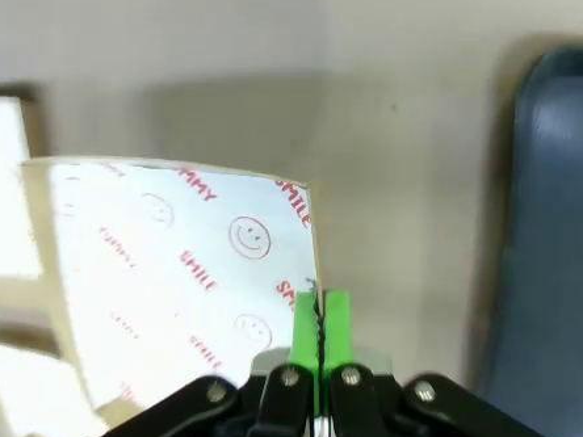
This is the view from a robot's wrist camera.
- depth of the spot at (204, 227) (mm): 168
- depth of the spot at (79, 100) (mm): 263
- depth of the spot at (275, 259) (mm): 165
- depth of the spot at (402, 211) (mm): 268
- depth of the spot at (265, 323) (mm): 178
- depth of the spot at (159, 276) (mm): 181
